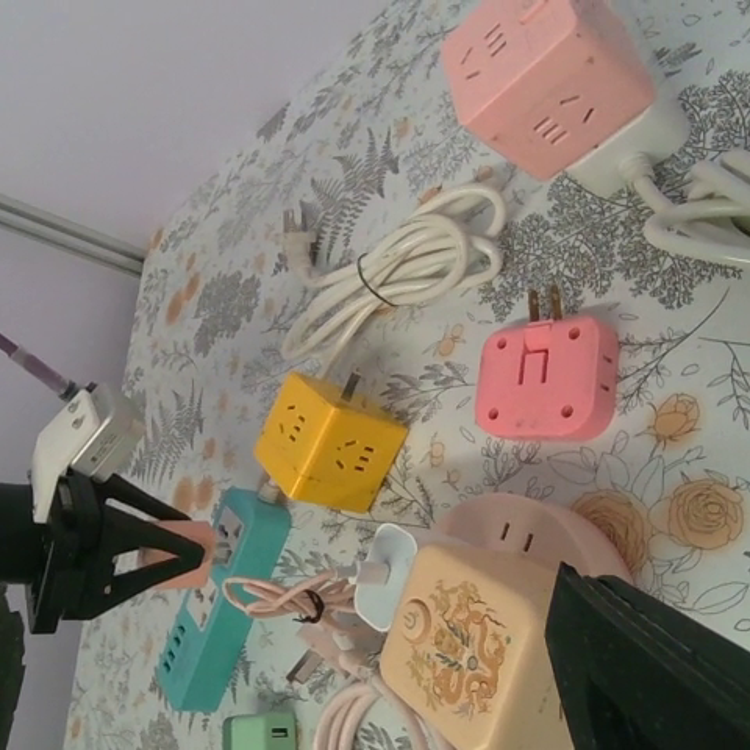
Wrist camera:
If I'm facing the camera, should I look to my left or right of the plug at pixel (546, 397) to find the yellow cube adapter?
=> right
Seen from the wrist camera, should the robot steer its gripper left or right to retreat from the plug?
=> left
